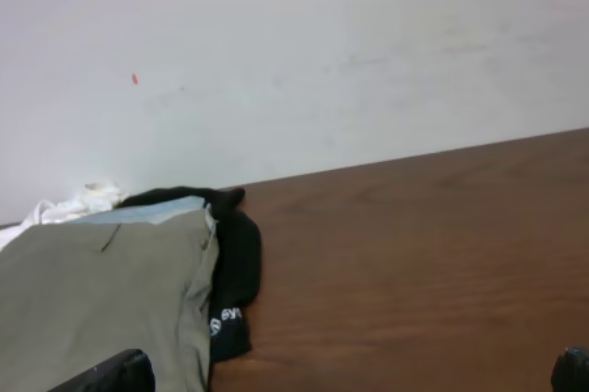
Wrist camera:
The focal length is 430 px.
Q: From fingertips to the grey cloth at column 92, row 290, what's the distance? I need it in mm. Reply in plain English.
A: From the end effector fingertips to the grey cloth at column 92, row 290 it is 358 millimetres.
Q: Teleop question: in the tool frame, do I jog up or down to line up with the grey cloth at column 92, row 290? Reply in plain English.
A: In gripper coordinates, the vertical direction toward the grey cloth at column 92, row 290 is down.
